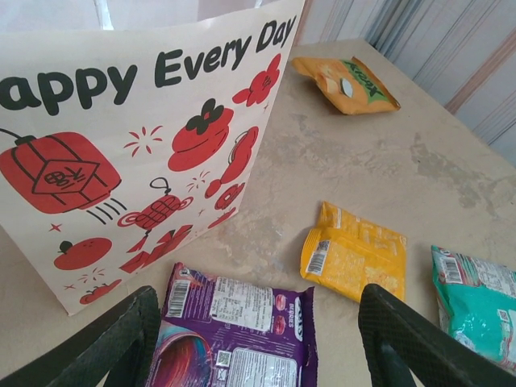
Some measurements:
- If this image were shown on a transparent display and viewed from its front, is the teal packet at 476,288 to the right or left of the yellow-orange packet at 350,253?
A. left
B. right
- B.
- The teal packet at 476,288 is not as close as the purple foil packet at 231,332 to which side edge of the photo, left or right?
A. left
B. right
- A.
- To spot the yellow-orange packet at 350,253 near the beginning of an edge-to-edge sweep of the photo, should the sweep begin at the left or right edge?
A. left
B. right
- B.
